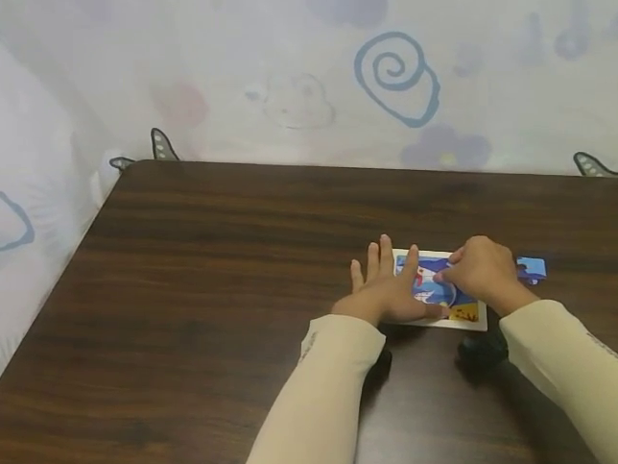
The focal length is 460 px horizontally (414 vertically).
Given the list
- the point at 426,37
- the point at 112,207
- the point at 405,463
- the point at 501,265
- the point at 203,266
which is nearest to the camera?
the point at 405,463

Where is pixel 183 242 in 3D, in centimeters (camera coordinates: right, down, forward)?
(-16.4, 1.6, 60.6)

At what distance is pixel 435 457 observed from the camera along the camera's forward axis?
400 mm

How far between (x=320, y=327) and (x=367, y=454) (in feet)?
0.473

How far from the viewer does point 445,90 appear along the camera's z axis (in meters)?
0.567

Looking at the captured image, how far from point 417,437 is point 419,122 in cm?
41.6

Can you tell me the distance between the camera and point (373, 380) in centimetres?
45.0

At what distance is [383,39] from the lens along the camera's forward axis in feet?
1.750

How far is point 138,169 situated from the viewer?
28.95 inches

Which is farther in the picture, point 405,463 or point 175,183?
point 175,183

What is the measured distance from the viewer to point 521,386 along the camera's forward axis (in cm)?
43.9

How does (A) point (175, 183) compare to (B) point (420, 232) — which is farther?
(A) point (175, 183)

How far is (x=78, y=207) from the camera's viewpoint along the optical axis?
623mm

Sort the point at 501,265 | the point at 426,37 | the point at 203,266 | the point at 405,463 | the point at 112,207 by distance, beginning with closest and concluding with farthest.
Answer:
the point at 405,463 → the point at 501,265 → the point at 426,37 → the point at 203,266 → the point at 112,207

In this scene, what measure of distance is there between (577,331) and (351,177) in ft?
1.291

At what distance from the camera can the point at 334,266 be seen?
553mm

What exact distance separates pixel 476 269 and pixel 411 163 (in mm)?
266

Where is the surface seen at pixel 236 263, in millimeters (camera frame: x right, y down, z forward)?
(-90, 44, 576)

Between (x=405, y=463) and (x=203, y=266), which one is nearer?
(x=405, y=463)

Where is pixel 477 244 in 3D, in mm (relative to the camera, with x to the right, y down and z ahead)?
(168, 14, 457)

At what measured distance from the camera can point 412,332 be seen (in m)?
0.486

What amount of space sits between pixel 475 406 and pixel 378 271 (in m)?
0.185

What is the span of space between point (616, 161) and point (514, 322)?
1.252ft
